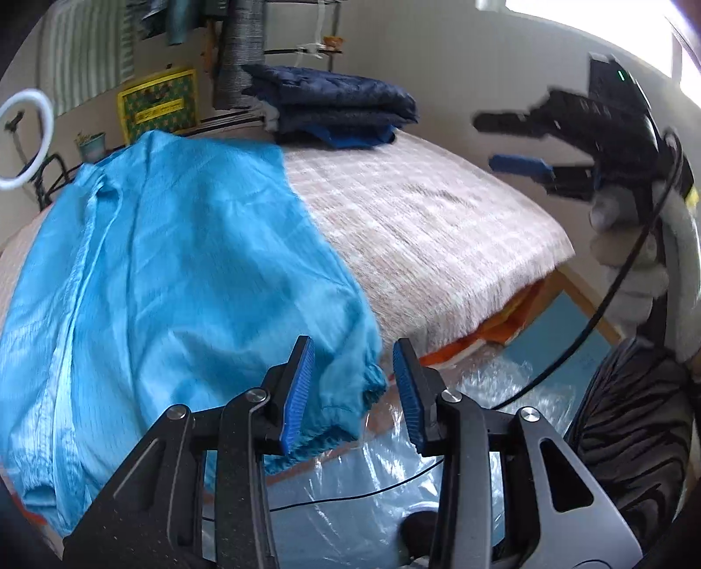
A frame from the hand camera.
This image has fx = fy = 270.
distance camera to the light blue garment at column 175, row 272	214 millimetres
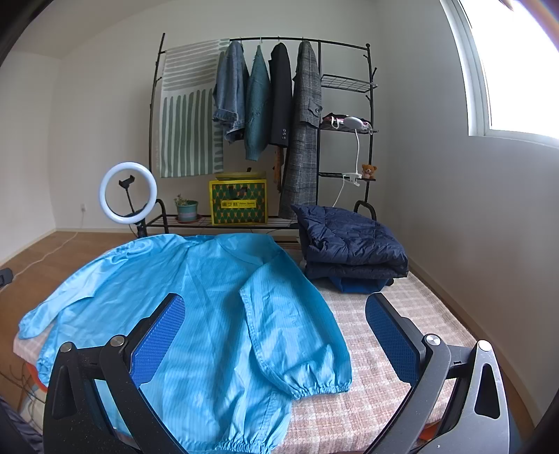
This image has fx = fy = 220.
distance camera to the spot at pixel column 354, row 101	1358 millimetres
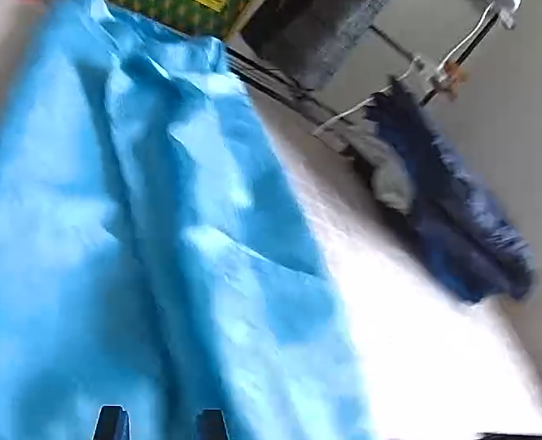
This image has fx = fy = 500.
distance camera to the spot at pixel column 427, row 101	1569 millimetres
